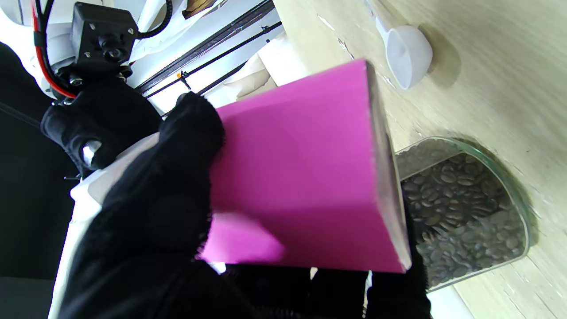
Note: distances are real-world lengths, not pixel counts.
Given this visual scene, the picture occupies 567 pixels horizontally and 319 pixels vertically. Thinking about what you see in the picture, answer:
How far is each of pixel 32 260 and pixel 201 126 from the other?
2430 mm

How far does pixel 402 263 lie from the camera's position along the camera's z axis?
0.268 ft

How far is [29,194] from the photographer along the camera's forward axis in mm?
1830

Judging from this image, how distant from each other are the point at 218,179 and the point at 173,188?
0.096 feet

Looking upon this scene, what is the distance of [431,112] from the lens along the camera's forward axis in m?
0.236

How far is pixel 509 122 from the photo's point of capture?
150 mm

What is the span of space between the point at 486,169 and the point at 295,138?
0.559 feet

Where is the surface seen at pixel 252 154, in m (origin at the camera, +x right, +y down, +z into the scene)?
(-0.008, -0.003, 0.091)

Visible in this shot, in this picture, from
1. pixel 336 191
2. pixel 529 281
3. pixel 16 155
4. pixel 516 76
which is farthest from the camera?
pixel 16 155

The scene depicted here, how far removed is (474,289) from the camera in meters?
0.360

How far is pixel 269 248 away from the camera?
9.7 cm

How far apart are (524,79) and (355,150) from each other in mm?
127

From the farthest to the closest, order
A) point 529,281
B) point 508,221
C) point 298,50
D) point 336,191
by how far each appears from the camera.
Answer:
point 298,50 → point 529,281 → point 508,221 → point 336,191

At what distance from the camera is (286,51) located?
96.2 cm

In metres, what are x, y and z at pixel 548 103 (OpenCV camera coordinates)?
(0.139, -0.031, 0.120)

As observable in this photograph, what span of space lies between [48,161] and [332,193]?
2799 millimetres

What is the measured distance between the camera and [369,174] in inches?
2.71

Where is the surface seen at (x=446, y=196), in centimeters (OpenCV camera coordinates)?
(12.7, 2.4, 17.7)

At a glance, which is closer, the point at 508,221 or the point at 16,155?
the point at 508,221

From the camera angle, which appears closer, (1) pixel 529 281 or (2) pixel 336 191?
(2) pixel 336 191

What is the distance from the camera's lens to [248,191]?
3.35 inches

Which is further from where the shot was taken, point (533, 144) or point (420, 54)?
point (420, 54)

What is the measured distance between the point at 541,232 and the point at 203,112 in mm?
241
